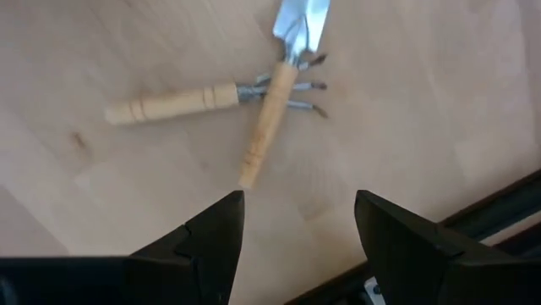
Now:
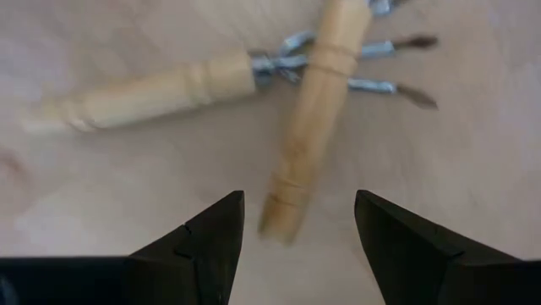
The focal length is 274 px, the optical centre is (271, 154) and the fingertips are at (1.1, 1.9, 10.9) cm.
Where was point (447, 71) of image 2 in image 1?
[336, 101]
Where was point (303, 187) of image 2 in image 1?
[262, 157]
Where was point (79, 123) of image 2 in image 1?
[140, 118]
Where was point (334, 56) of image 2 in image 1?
[278, 90]
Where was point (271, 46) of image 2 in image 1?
[248, 80]
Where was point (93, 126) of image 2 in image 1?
[147, 120]
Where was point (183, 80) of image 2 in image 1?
[201, 96]
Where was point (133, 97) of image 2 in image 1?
[173, 104]
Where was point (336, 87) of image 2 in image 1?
[280, 105]
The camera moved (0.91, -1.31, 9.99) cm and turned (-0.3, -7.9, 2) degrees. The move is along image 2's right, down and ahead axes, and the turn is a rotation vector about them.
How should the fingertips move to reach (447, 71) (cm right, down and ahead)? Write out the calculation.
In image 1: (336, 101)
Lens distortion: small
Without the rotation = (336, 101) rotated by (0.3, 7.9, -2) degrees = (376, 94)
Shift in x = 376 − 447 = -71 px
Pixels from centre = 376 − 271 = 105 px
Depth = (focal length × move right − pixels from centre × move ahead) / shift = (274 × 0.91 − 105 × 9.99) / (-71) = (249.34 − 1048.95) / (-71) = -799.61 / (-71) = 11.3 cm
Right of the camera ≈ 7.4 cm
Down from the camera ≈ -3.5 cm
Offset = (right, down, depth) − fingertips = (7.4, -3.5, 11.3) − (1.1, 1.9, 10.9) = (6.3, -5.4, 0.4) cm
If I closed now, would that point be between the fingertips? no
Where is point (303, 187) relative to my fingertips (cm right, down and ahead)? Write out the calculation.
In image 1: (262, 157)
Lens distortion: small
Without the rotation = (262, 157) rotated by (0.3, 7.9, -2) degrees = (300, 155)
Shift in y = 155 − 187 = -32 px
Pixels from centre = 155 − 154 = 1 px
Depth = (focal length × move down − pixels from centre × move ahead) / shift = (274 × (-1.31) − 1 × 9.99) / (-32) = (-358.94 − 9.99) / (-32) = -368.93 / (-32) = 11.5 cm
Right of the camera = (x − centre x) × depth / focal length = (303 − 271) × 11.5 / 274 = 1.3 cm
Down from the camera = (y − centre y) × depth / focal length = (187 − 154) × 11.5 / 274 = 1.4 cm
Offset = (right, down, depth) − fingertips = (1.3, 1.4, 11.5) − (1.1, 1.9, 10.9) = (0.2, -0.5, 0.6) cm
If I closed now, would that point be between the fingertips? maybe
